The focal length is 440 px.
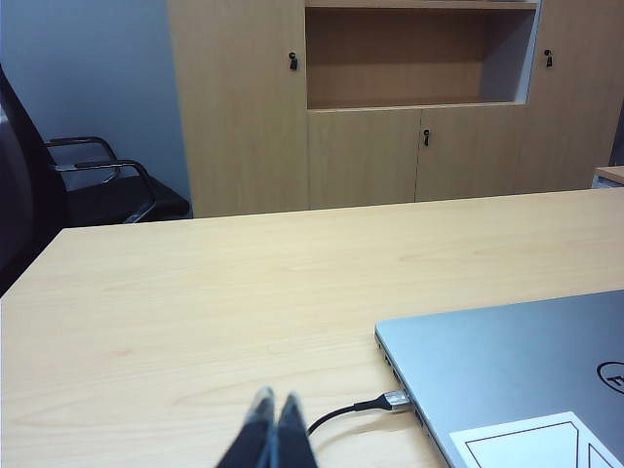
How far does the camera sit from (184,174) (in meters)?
2.353

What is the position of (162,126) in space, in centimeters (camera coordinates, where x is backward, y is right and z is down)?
(-223.8, -79.6, -54.9)

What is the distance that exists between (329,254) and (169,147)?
6.338ft

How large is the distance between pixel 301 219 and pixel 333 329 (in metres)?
0.310

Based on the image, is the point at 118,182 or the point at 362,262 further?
the point at 118,182

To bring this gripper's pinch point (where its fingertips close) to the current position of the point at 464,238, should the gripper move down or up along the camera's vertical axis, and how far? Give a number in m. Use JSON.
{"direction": "up", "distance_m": 0.033}

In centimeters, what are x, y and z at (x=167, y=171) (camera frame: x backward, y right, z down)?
(-232.5, -80.2, -33.6)

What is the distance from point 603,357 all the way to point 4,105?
69.85 inches

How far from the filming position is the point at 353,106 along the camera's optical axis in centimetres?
202.5

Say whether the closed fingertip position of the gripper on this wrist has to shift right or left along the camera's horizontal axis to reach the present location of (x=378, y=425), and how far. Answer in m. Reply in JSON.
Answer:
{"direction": "right", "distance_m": 0.051}

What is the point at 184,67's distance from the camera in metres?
1.702

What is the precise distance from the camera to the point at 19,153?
1.563m

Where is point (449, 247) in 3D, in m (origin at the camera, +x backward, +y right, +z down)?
(-0.607, 0.178, 0.016)

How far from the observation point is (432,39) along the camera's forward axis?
2.277 metres

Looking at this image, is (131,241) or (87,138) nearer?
(131,241)

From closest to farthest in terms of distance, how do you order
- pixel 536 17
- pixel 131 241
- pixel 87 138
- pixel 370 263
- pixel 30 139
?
pixel 370 263
pixel 131 241
pixel 30 139
pixel 536 17
pixel 87 138

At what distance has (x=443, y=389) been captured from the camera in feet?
1.055

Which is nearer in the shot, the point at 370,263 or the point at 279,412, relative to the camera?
the point at 279,412

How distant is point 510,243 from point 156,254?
0.484 metres

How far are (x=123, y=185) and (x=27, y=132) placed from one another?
578mm

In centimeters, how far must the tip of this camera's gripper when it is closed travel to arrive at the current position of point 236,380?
28.7

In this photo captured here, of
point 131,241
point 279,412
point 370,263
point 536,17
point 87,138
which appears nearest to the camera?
point 279,412

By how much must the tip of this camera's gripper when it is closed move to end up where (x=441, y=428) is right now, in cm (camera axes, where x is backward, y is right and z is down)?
(-19.4, 8.8, 8.8)

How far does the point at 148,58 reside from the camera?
2113mm

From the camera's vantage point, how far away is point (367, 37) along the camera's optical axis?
2208 mm

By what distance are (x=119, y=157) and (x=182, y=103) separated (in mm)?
706

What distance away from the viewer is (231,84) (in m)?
1.756
